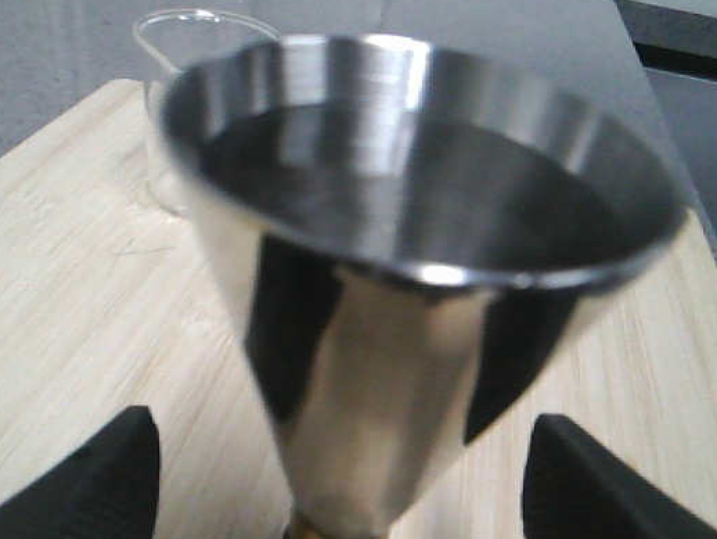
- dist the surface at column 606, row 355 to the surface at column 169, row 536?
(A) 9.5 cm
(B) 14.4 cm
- B
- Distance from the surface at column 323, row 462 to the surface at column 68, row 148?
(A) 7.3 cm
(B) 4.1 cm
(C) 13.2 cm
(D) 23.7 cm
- D
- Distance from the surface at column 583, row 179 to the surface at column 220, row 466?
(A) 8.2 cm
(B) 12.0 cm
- B
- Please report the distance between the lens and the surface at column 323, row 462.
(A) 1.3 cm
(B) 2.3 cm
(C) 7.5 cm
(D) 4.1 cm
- C
